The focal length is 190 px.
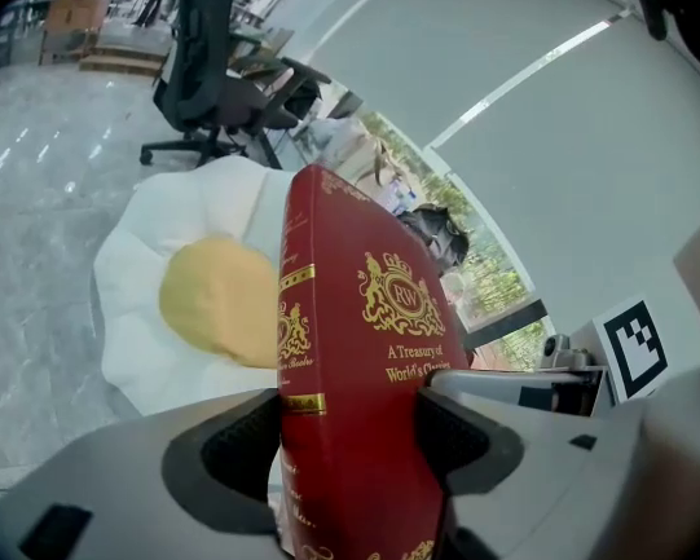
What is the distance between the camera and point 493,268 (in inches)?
33.21

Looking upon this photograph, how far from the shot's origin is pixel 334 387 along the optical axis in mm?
64

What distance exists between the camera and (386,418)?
70mm

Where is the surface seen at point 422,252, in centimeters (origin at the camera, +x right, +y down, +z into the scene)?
(5.6, -2.2, 14.7)

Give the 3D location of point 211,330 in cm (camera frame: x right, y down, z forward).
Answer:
(-28.2, 9.9, 33.7)

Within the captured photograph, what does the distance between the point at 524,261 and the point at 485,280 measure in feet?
0.936

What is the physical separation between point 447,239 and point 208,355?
92.7 centimetres

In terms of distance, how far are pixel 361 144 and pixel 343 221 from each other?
88.5 centimetres

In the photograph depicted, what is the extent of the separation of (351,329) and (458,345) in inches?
3.93

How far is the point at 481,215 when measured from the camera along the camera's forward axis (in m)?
0.822

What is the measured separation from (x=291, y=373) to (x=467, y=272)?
105.9 cm

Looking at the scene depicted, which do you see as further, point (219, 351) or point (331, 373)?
point (219, 351)

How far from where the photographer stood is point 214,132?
708 mm

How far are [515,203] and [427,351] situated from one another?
2.742ft

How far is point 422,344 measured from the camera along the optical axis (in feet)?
0.345

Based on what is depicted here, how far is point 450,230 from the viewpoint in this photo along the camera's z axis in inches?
32.63

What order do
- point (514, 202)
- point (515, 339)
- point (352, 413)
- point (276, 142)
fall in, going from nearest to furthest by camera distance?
point (352, 413) → point (514, 202) → point (515, 339) → point (276, 142)

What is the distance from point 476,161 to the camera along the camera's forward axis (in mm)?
668

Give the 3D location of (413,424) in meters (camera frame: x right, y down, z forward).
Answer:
(0.031, 0.069, 0.077)

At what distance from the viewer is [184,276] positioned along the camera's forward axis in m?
0.351

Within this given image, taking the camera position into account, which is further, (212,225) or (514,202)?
(514,202)

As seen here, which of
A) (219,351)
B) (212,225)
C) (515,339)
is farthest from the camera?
(515,339)
